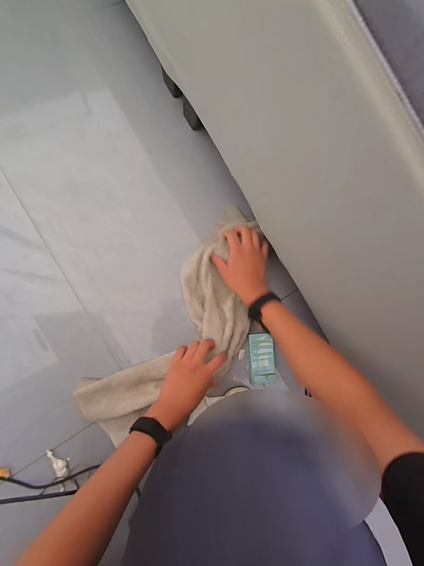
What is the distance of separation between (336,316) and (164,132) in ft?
1.86

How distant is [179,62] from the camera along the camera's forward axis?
43.7 centimetres

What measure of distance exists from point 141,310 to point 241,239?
0.27 m

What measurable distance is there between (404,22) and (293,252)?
30.6 cm

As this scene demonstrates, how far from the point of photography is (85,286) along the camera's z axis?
0.51 meters

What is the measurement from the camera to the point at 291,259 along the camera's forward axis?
0.47 metres

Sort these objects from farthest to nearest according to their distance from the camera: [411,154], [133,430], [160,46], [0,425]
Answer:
[0,425] > [160,46] > [133,430] > [411,154]

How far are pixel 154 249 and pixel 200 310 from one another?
17.3 cm

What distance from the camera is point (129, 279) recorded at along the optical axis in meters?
0.53

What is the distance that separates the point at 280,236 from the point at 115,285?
36.3 cm

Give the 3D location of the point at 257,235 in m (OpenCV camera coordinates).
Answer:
(0.100, -0.103, 0.525)

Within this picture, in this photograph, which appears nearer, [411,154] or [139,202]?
[411,154]

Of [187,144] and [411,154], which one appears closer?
[411,154]

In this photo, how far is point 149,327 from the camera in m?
0.53

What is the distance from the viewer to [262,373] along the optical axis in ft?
1.79

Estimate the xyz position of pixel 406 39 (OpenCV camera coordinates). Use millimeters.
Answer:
(149, -186, 184)

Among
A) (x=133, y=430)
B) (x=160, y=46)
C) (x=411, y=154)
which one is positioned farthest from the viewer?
(x=160, y=46)

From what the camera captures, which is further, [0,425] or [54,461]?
[0,425]

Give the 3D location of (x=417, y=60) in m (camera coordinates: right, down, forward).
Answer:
(0.158, -0.171, 0.184)

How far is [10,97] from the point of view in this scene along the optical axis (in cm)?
56.6

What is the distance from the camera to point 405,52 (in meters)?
0.19

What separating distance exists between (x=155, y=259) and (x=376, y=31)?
45.9 centimetres

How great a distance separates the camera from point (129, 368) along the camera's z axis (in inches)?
19.21
